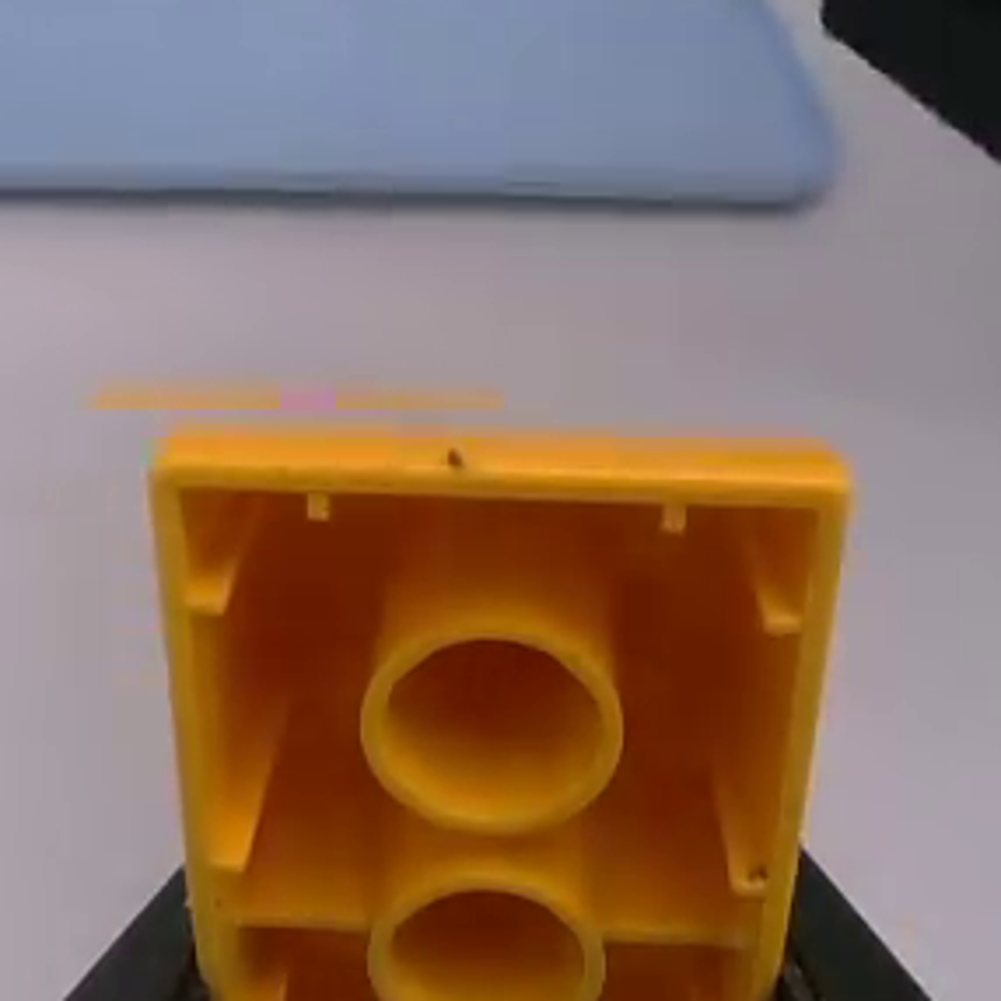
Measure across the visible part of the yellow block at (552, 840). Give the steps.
True span: about 3.1 cm
Endpoints: (187, 840), (796, 840)
Span in pixels = 796 - 187 = 609 px
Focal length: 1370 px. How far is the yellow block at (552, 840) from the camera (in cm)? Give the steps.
Distance = focal length * true span / span in pixels = 1370 * 3.1 / 609 = 7.0 cm
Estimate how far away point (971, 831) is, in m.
0.319
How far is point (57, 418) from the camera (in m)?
0.389
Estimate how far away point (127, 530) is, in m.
0.362
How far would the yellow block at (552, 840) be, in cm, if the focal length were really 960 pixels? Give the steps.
Distance = focal length * true span / span in pixels = 960 * 3.1 / 609 = 4.9 cm
